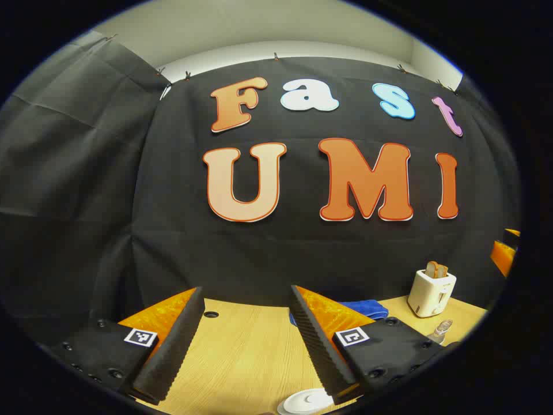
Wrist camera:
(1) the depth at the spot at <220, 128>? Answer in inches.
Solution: 26.8 in
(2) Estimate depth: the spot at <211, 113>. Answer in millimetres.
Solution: 693 mm
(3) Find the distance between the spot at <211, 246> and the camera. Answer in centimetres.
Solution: 64.7 cm
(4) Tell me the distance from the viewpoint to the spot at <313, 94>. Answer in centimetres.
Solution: 64.1 cm
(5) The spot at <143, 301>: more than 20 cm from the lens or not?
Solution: yes
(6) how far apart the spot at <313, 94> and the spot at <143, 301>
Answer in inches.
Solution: 50.4 in
